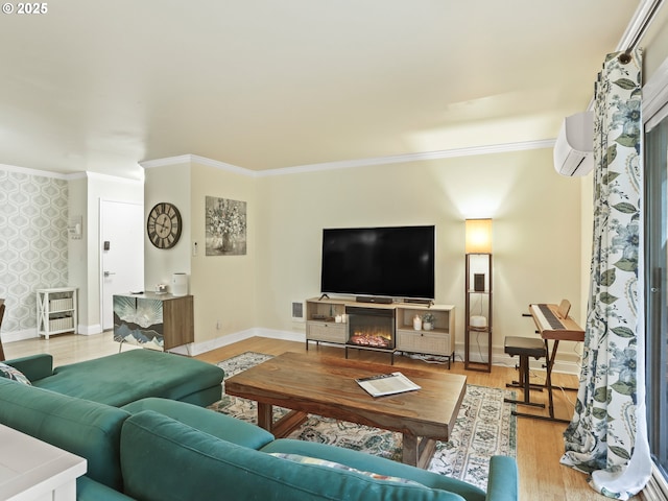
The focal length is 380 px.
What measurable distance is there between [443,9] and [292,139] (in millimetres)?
2348

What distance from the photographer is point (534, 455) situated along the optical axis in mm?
2434

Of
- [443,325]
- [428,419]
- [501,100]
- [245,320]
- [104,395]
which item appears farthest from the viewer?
[245,320]

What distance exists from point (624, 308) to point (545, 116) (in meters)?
1.98

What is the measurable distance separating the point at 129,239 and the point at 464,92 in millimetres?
5666

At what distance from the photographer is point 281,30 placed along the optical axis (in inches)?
80.8

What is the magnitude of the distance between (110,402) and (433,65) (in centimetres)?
282

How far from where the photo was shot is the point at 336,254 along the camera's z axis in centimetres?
493

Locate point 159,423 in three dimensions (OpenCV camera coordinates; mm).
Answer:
(-474, 468, 1036)

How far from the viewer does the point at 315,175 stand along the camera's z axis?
5.28m

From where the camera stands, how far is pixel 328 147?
4.36m

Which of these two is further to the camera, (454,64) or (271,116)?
(271,116)

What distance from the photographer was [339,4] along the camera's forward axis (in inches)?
72.4

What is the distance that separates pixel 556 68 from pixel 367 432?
2753mm

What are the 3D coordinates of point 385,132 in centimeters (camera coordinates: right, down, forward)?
(51, -117, 378)

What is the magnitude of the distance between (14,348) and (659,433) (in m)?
6.62

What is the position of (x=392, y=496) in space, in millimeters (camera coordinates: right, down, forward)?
(122, 508, 791)

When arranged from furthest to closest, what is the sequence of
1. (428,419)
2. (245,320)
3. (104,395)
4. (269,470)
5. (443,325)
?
1. (245,320)
2. (443,325)
3. (104,395)
4. (428,419)
5. (269,470)

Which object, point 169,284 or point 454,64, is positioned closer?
point 454,64

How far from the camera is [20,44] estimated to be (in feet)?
7.09

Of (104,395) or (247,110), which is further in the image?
(247,110)

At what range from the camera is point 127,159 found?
489cm

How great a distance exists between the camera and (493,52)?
2.29 m
